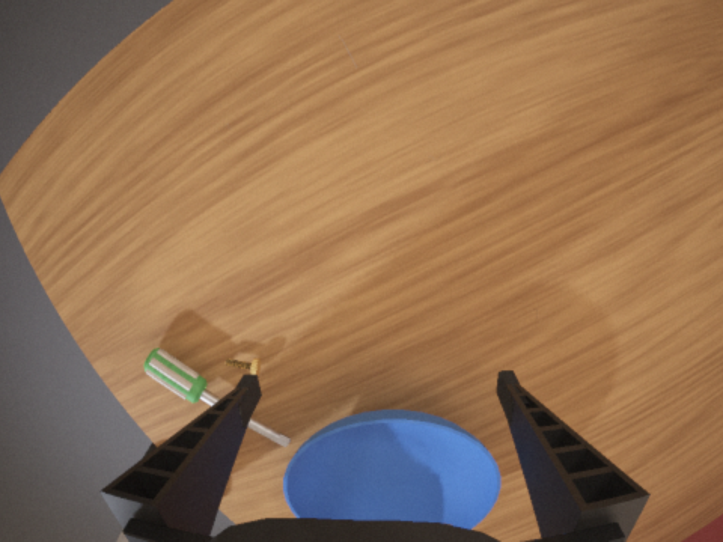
- Cam view up-or-down from the gripper axis for the screwdriver at x=196, y=387: Down
- Cam view up-or-down from the gripper axis for the bowl at x=393, y=471: Down
- Cam view up-or-down from the gripper axis for the spot at x=689, y=422: Down
- Cam view up-or-down from the gripper axis for the spot at x=636, y=473: Down
- gripper advance to level with the spot at x=689, y=422: 149 mm
- the bowl at x=393, y=471 sideways distance from gripper: 3 mm to the right
